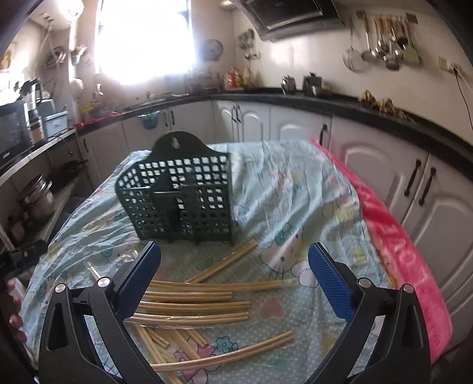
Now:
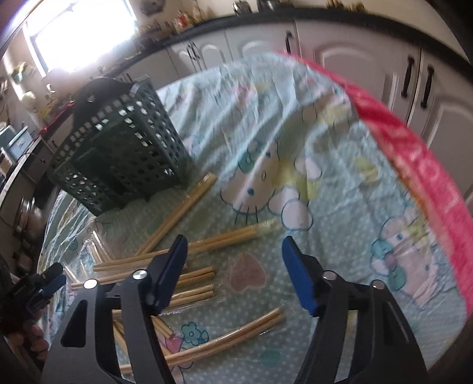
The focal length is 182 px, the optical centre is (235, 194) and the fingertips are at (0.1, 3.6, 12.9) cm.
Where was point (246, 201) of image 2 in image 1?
[279, 264]
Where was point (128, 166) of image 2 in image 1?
[197, 215]
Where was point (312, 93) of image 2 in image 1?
[334, 193]
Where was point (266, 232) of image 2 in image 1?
[287, 285]
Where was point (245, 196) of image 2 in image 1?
[278, 260]
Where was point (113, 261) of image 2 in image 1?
[164, 282]
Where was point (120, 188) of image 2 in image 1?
[177, 226]
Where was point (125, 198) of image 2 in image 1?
[177, 235]
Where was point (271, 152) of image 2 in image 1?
[299, 234]
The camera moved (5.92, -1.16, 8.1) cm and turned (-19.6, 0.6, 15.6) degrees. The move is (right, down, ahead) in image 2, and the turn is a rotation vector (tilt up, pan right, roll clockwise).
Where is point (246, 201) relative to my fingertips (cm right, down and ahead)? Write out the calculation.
Match in image 1: (279, 264)
Lens distortion: too large to triangulate
Depth by eye: about 17.3 cm
Right of the camera = (x - centre x) * depth / focal length = (246 - 235) * 17.3 / 182 = 1.0 cm
Down from the camera = (y - centre y) * depth / focal length = (201 - 194) * 17.3 / 182 = 0.7 cm
From the fingertips = (right, down, depth) - fingertips = (1.0, 0.7, 17.3) - (0.1, 3.6, 12.9) = (0.9, -2.9, 4.4) cm
Is that point where the fingertips would close? no
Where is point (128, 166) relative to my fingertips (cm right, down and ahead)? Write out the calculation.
Match in image 1: (197, 215)
Lens distortion: too large to triangulate
Depth by eye: about 17.5 cm
Right of the camera: about -11.8 cm
Down from the camera: about -3.0 cm
From the fingertips = (right, down, depth) - fingertips = (-11.8, -3.0, 17.5) - (0.1, 3.6, 12.9) = (-11.9, -6.6, 4.6) cm
Is that point where the fingertips would close? no
